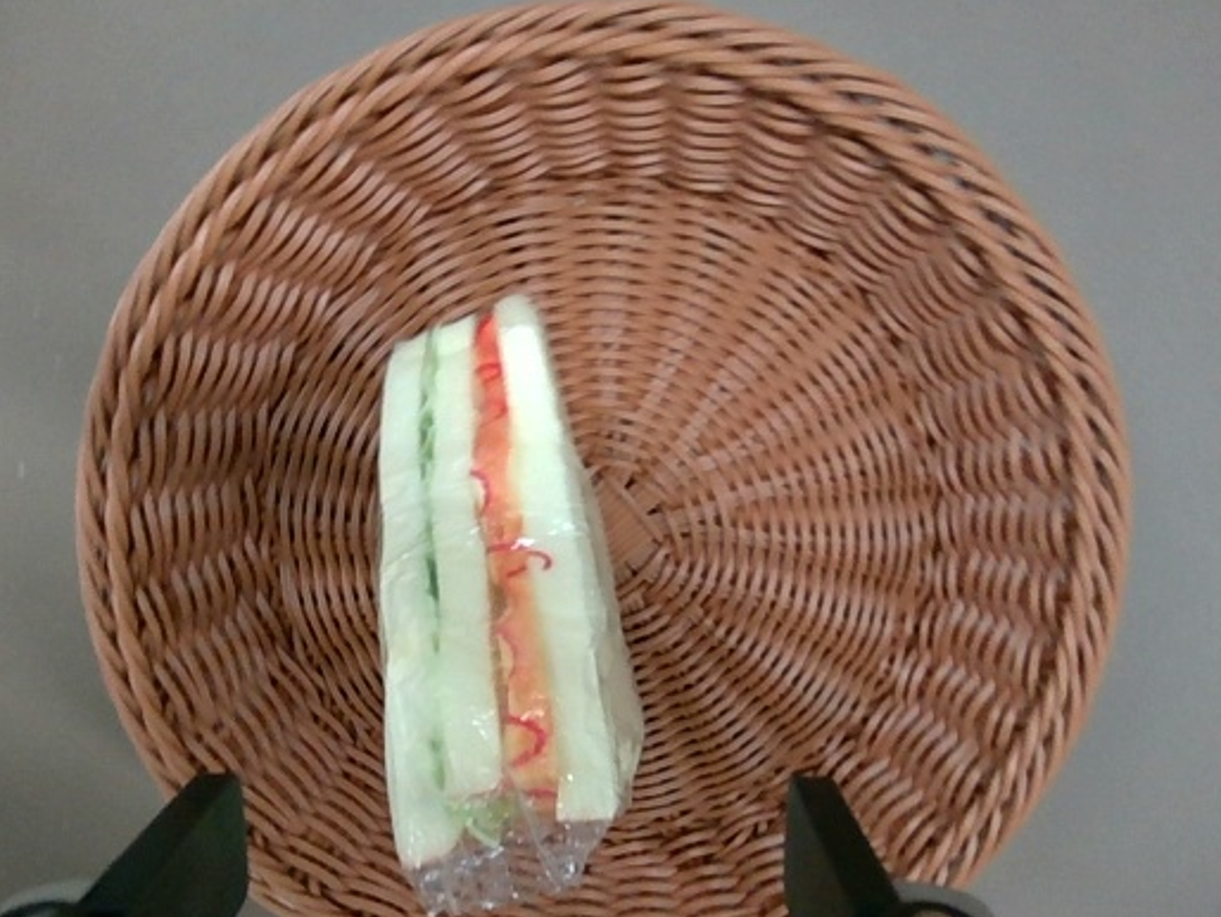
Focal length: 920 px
I'm wondering whether the plastic-wrapped sandwich seen at (514,721) is less wide than 3.6 cm. Answer yes or no.
Answer:
no
Guess how far the plastic-wrapped sandwich seen at (514,721) is from the lens. Roughly is fine.
Answer:
From the lens, the plastic-wrapped sandwich seen at (514,721) is about 20 cm away.
Estimate the distance between the camera and the round reddish-brown woven wicker basket seen at (834,371). Roughly is fine.
Answer:
Along the camera's viewing axis, the round reddish-brown woven wicker basket seen at (834,371) is 29 cm out.
